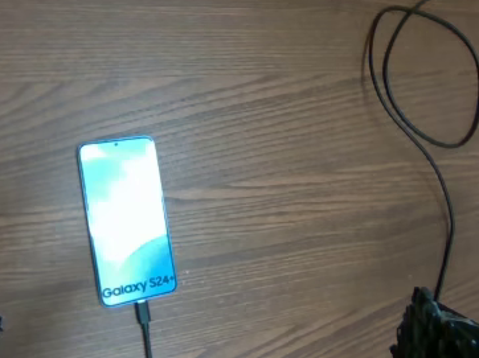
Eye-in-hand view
* **jaw tip to the phone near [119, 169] distance:** 34.0 cm.
